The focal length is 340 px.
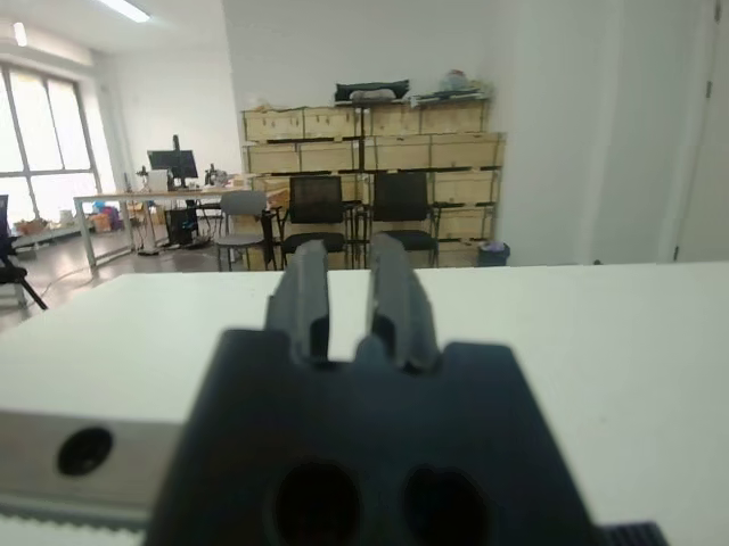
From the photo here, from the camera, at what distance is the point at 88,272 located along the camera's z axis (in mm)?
3175

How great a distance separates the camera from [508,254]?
2721 millimetres

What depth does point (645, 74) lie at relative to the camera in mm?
2096

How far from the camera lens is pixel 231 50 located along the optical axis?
288.1 cm

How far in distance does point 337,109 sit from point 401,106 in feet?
1.690

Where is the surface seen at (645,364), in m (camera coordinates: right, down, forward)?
(0.301, 0.090, 0.331)

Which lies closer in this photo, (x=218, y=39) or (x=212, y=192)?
(x=212, y=192)

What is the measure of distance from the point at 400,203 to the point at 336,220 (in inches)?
20.94

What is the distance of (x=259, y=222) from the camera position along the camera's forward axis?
2.722 metres

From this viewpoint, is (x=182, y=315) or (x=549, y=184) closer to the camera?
(x=182, y=315)

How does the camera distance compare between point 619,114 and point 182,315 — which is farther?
point 619,114

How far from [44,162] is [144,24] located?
2096mm

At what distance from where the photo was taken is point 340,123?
2.709 m

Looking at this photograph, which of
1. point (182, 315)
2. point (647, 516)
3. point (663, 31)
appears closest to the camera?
point (647, 516)

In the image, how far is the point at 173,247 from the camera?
12.008ft

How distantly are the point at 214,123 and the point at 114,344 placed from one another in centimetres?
425.4

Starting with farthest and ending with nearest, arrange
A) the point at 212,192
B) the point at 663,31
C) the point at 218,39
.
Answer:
the point at 218,39
the point at 212,192
the point at 663,31

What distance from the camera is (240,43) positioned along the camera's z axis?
2858 millimetres

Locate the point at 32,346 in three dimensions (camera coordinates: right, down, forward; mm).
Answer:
(-400, 92, 425)

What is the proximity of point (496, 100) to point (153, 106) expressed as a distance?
3.837 metres

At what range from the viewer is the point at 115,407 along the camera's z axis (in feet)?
0.998

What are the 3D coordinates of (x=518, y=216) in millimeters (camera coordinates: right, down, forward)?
(1383, -460, 2665)

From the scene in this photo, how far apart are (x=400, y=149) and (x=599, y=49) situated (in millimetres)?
1438
